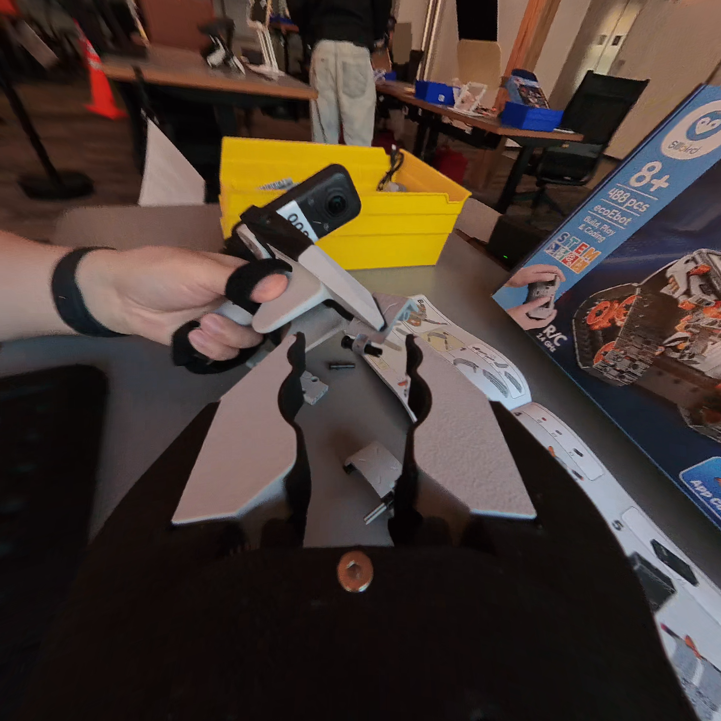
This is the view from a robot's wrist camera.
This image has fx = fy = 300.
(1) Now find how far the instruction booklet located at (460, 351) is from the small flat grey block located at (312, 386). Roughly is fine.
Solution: About 0.15 meters, straight-line.
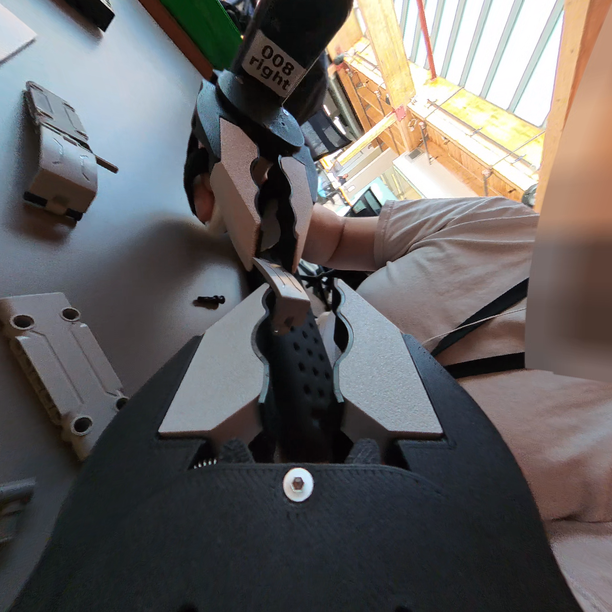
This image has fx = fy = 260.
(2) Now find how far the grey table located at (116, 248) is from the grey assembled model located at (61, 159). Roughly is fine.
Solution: About 0.05 meters, straight-line.
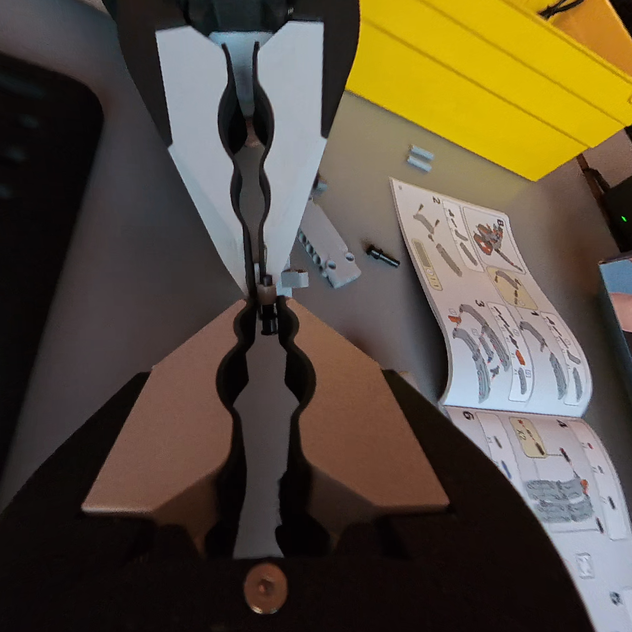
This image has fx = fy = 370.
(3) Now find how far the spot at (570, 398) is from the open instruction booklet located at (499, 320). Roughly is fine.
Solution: About 0.07 meters, straight-line.
